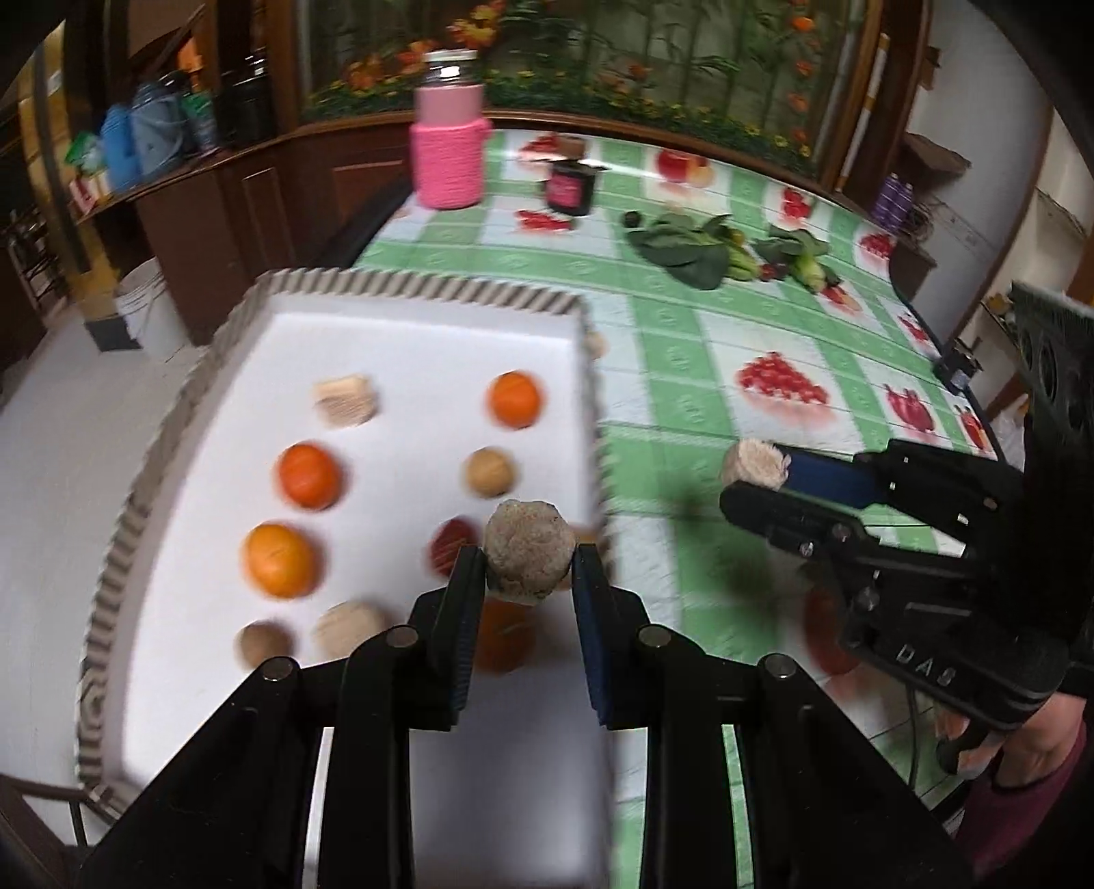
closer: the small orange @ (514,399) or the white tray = white tray
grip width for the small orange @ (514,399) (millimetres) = 28
